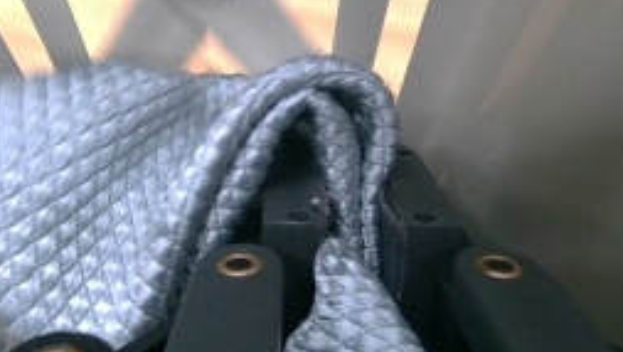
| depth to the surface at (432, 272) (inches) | 3 |
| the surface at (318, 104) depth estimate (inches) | 4 |
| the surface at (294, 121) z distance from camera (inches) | 4 |
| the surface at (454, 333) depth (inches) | 3 |
